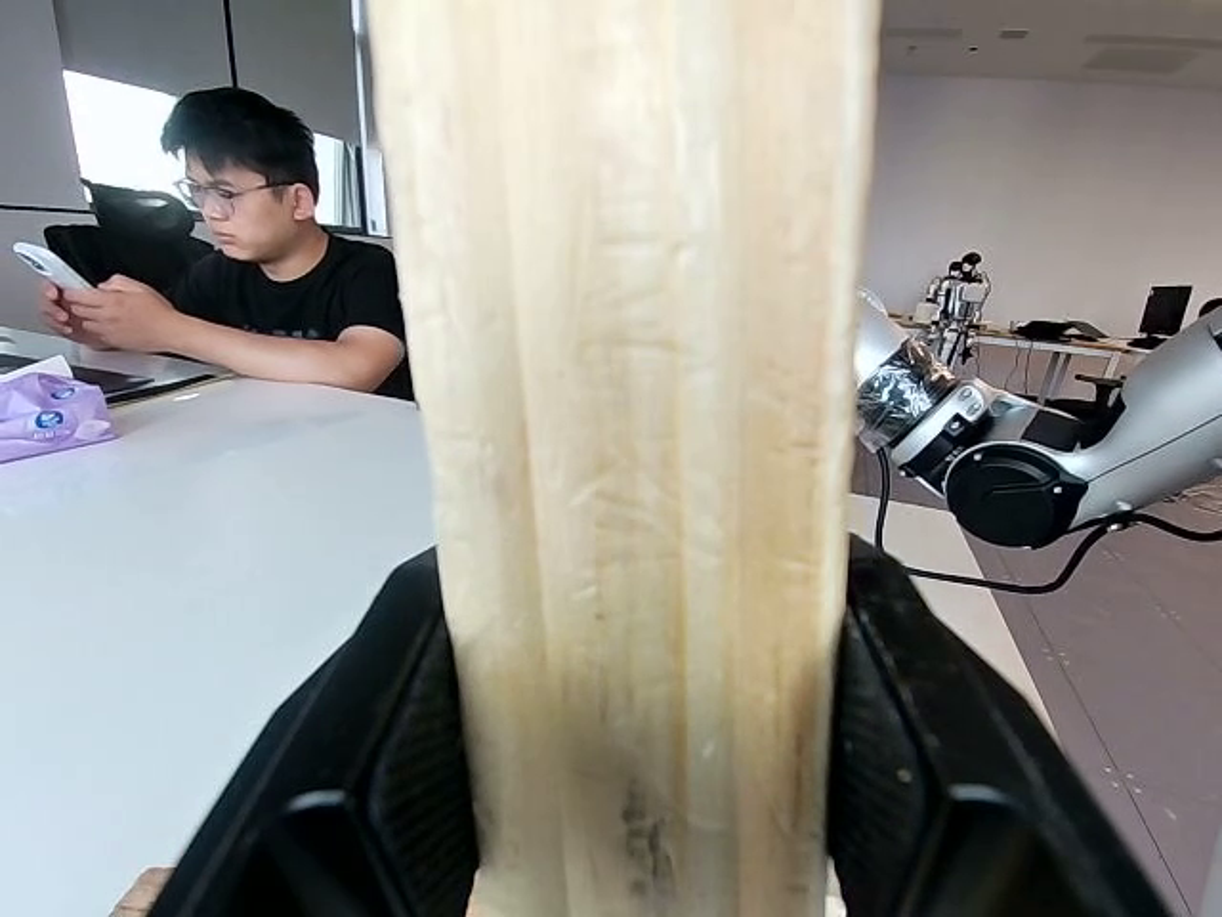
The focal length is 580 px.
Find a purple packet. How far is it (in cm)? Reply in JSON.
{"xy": [42, 413], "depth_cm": 58.7}
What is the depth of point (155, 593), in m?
0.392
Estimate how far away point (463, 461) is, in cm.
6.1
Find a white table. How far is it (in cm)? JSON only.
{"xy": [174, 575], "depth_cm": 41.1}
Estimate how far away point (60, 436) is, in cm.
60.0
